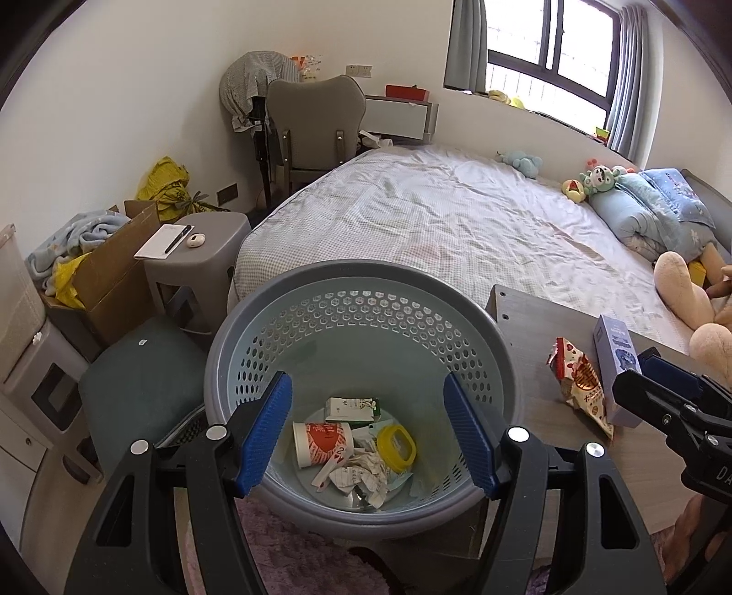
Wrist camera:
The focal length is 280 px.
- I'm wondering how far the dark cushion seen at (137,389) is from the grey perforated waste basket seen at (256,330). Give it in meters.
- About 0.472 meters.
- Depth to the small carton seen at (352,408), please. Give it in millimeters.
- It's roughly 427 millimeters from the lens.
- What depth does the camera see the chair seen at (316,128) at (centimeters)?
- I'd estimate 106.0 centimeters.
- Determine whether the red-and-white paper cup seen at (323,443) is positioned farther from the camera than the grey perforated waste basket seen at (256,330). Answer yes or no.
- Yes
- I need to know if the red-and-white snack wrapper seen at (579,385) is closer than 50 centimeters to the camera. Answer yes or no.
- Yes
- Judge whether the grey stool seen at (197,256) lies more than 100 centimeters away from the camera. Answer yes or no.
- No
